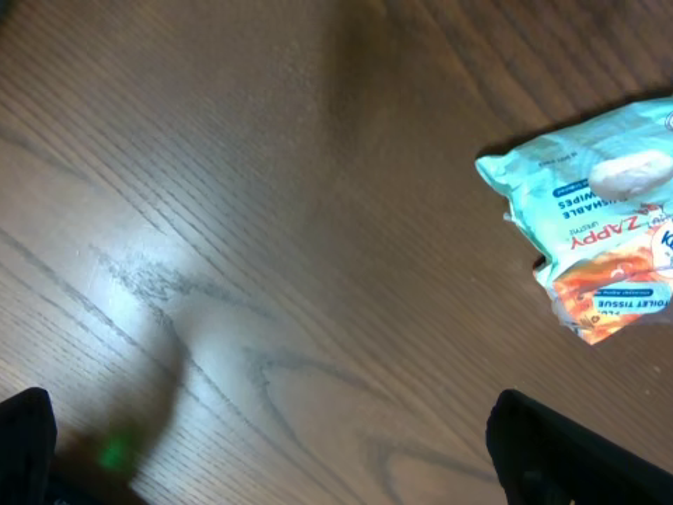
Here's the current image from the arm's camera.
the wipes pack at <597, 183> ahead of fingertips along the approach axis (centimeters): 16.3
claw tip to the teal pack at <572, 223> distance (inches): 8.9
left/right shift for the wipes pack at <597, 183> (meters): 0.175 right
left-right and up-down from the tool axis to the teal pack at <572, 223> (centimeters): 16.2 right / 2.0 down
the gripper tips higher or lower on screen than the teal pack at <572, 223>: lower
